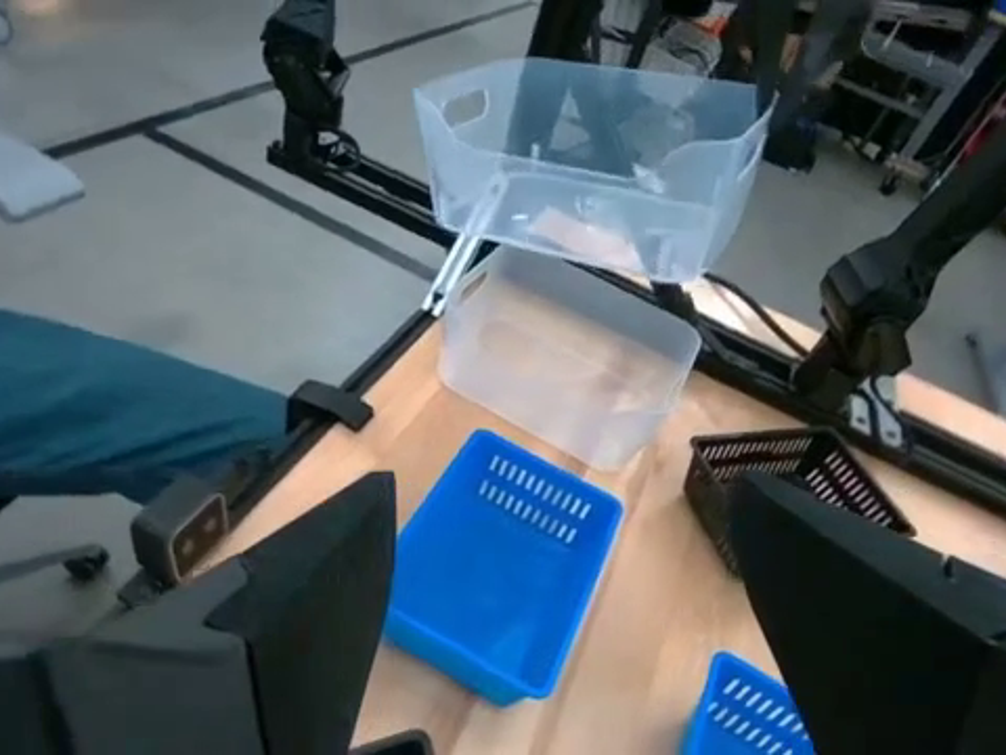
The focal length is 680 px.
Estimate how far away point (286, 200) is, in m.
2.184
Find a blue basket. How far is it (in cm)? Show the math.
Location: (510, 527)
Endpoints: (445, 672), (552, 466)
Span in pixels = sqrt((552 - 445)^2 + (672 - 466)^2) = 232 px
Physical span: about 14.7 cm
Depth = focal length * physical span / span in pixels = 680 * 14.7 / 232 = 43.1 cm
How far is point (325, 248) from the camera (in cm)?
204.5
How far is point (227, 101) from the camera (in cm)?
257.3
